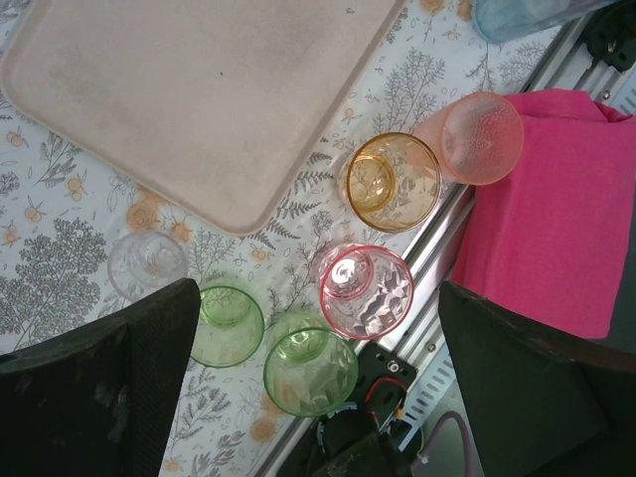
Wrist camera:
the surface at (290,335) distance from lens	32.6 centimetres
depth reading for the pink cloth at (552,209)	39.6 centimetres
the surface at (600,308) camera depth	43.2 centimetres
